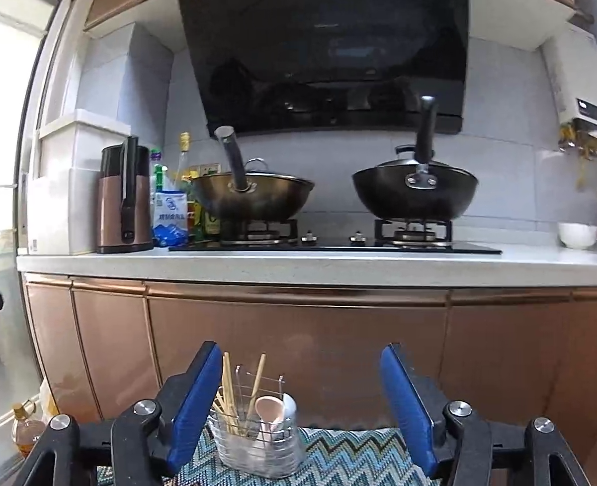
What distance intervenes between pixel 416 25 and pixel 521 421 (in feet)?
3.398

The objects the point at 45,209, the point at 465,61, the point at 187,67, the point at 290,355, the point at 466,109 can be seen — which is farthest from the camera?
the point at 187,67

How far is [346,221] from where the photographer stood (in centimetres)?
105.9

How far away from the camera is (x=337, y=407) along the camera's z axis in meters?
0.509

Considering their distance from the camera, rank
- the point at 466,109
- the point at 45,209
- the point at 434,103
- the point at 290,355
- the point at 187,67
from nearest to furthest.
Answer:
the point at 434,103, the point at 290,355, the point at 45,209, the point at 466,109, the point at 187,67

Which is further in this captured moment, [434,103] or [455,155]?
[455,155]

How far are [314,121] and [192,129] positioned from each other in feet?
1.647

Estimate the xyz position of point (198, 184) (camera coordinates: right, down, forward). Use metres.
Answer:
(-0.246, -0.147, 0.722)

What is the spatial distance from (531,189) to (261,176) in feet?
3.310

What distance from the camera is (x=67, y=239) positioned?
0.591 m

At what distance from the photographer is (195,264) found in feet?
1.717

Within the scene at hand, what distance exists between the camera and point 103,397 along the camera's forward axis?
61.7 cm

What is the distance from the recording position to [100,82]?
834 mm

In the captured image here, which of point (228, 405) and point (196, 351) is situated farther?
point (196, 351)

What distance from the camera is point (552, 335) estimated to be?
16.89 inches

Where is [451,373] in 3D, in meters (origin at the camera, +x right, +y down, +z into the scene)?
(0.278, 0.231, 0.470)

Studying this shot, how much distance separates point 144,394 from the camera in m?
0.586

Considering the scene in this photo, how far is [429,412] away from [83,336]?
31.83 inches

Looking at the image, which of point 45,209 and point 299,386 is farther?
point 45,209

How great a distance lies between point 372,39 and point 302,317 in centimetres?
74.3

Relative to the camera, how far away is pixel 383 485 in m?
0.345

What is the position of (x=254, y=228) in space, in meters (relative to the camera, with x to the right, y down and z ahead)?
(-0.122, -0.040, 0.850)

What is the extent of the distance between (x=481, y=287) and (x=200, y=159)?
3.439 feet
